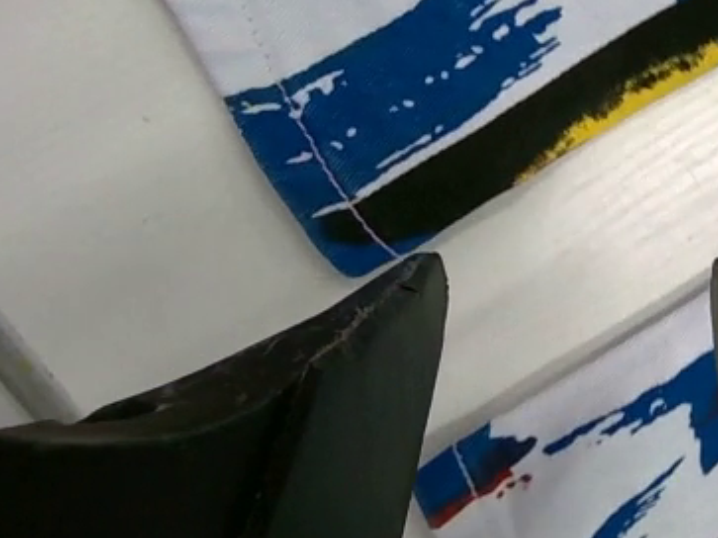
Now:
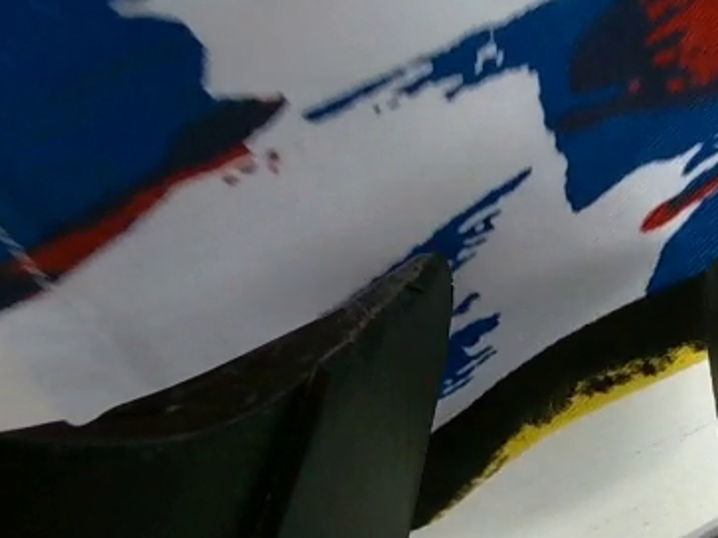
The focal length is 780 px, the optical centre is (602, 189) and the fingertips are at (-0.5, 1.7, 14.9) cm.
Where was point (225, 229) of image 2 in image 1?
out of view
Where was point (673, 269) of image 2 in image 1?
out of view
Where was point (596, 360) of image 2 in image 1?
[641, 60]
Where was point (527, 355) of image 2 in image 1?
[585, 52]
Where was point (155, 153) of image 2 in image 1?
out of view
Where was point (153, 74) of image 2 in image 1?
out of view
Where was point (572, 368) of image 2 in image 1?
[622, 67]
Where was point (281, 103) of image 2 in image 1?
out of view
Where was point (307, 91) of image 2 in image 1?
out of view
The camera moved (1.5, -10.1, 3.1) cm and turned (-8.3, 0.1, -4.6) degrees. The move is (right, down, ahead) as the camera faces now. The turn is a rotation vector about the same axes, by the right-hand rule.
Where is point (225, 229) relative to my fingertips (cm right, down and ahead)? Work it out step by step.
In image 1: out of view, so can't triangulate
Depth ≈ 14.3 cm
Right of the camera = (x - centre x) × depth / focal length = (225 - 602) × 14.3 / 780 = -6.9 cm
Down from the camera = (y - centre y) × depth / focal length = (229 - 189) × 14.3 / 780 = 0.7 cm
From the fingertips = (right, down, depth) - fingertips = (-6.9, 0.7, 14.3) - (-0.5, 1.7, 14.9) = (-6.4, -1.0, -0.6) cm
Is that point where the fingertips would close? no
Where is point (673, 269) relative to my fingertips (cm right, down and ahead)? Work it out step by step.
In image 1: out of view, so can't triangulate
Depth ≈ 16.9 cm
Right of the camera = (x - centre x) × depth / focal length = (673 - 602) × 16.9 / 780 = 1.5 cm
Down from the camera = (y - centre y) × depth / focal length = (269 - 189) × 16.9 / 780 = 1.7 cm
From the fingertips = (right, down, depth) - fingertips = (1.5, 1.7, 16.9) - (-0.5, 1.7, 14.9) = (2.0, 0.0, 2.0) cm
Is that point where the fingertips would close? maybe
